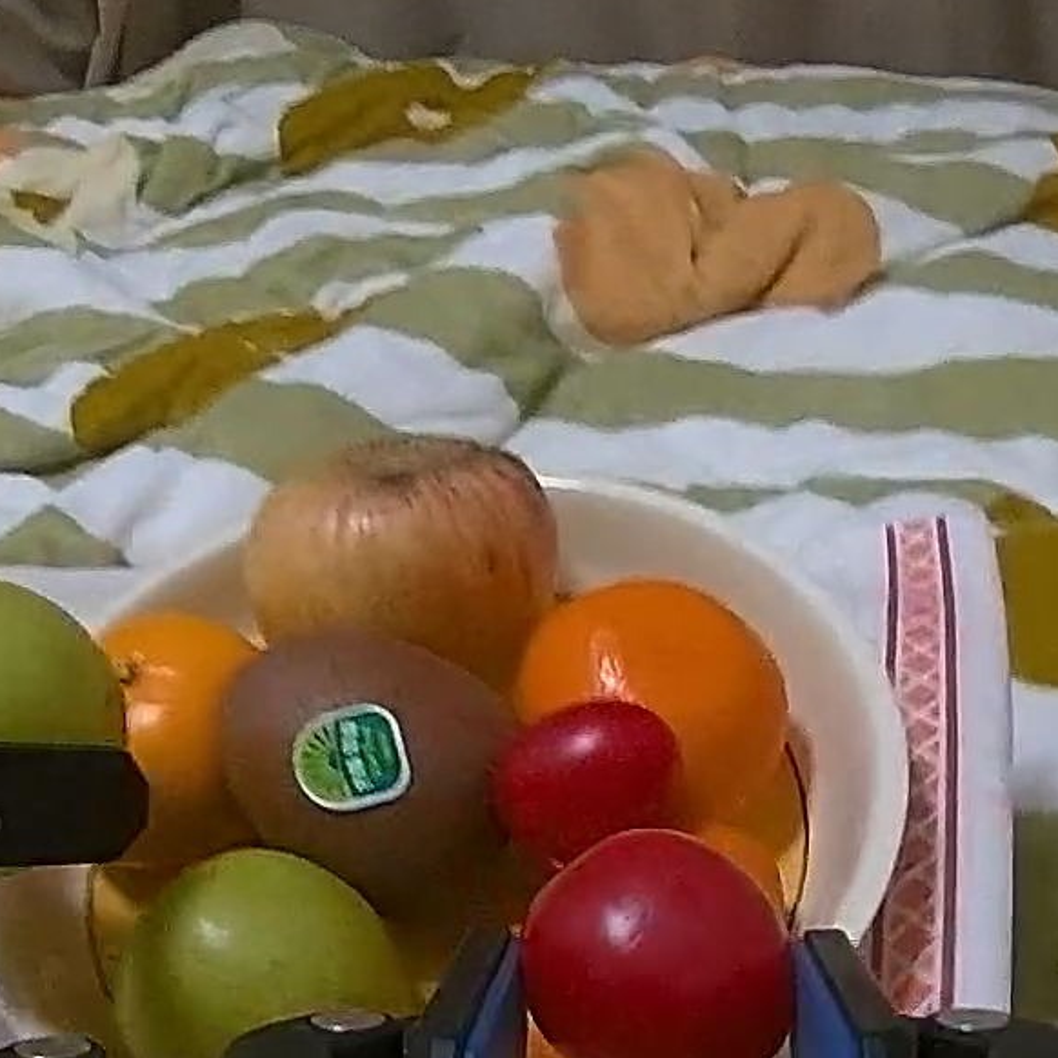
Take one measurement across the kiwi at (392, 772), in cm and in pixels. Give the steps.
Physical size ≈ 6.1 cm
Edge pixels: (233, 682), (502, 834)
Apparent size = √((502 − 233)² + (834 − 682)²) = 309 px
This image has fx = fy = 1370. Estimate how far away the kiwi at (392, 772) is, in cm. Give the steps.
Distance = focal length × physical size / apparent size = 1370 × 6.1 / 309 = 27.0 cm
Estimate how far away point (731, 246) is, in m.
0.87
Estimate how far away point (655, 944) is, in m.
0.14
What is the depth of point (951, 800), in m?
0.30
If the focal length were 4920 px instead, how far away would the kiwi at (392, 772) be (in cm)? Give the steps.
Distance = focal length × physical size / apparent size = 4920 × 6.1 / 309 = 97.1 cm
